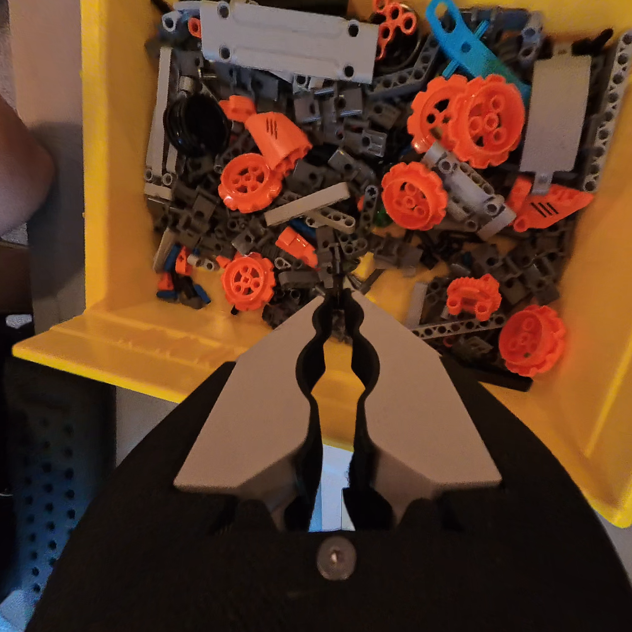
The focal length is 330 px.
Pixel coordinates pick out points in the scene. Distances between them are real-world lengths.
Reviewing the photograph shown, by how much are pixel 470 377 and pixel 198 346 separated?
15.7cm

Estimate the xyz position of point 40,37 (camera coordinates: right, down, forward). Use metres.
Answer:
(-0.192, -0.195, 0.260)

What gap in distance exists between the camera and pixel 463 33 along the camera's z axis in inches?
6.30

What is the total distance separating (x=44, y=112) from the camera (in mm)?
271

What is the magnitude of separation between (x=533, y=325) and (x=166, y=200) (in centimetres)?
23.1

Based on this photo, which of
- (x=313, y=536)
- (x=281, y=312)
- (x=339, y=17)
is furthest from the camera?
(x=281, y=312)

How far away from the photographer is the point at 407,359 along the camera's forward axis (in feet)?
0.31

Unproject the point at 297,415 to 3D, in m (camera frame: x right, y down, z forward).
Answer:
(-0.004, 0.024, 0.078)

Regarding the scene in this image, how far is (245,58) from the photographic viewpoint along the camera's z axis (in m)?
0.18

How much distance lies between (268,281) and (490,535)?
191mm

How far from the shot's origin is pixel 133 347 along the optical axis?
0.619ft

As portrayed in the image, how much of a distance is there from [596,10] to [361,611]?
0.773ft

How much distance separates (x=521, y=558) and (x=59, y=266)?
0.35 metres

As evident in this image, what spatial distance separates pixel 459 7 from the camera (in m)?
0.16

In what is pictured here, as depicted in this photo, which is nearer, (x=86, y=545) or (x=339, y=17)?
(x=86, y=545)

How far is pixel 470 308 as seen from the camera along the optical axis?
0.19 m

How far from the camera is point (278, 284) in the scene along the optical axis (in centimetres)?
22.8

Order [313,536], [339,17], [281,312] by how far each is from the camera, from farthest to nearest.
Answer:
[281,312], [339,17], [313,536]

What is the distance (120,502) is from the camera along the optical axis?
0.208ft

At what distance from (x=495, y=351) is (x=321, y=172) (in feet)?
0.49

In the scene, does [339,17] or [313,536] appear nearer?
[313,536]

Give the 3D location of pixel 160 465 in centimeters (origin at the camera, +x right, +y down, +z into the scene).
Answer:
(-3.1, 3.1, 7.0)
